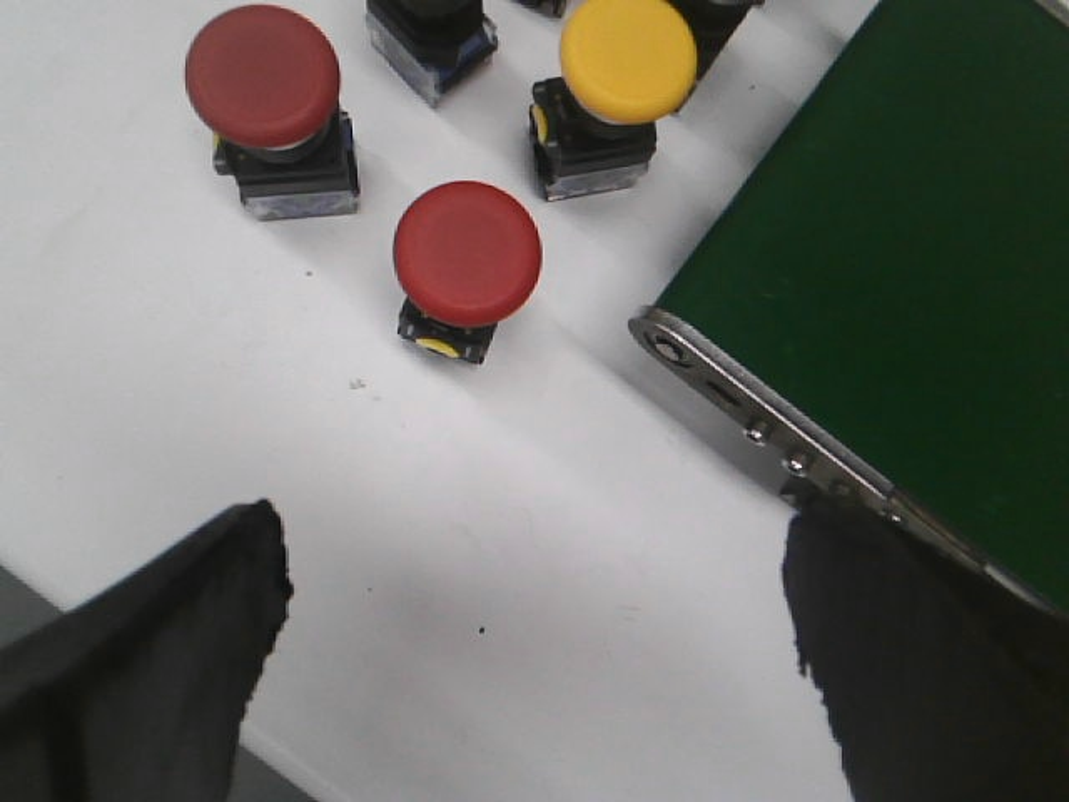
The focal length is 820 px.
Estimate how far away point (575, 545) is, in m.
0.278
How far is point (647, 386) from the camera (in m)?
0.290
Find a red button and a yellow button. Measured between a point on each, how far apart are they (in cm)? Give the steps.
Red button: pixel (261, 65), depth ≈ 21.2 cm
Yellow button: pixel (628, 54), depth ≈ 22.5 cm
Difference across the image ≈ 9.6 cm
Depth difference = 22.5 − 21.2 = 1.3 cm
Straight-line distance = √(difference across the image² + depth difference²) = √(9.6² + 1.3²) = 9.7 cm
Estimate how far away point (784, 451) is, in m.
0.233
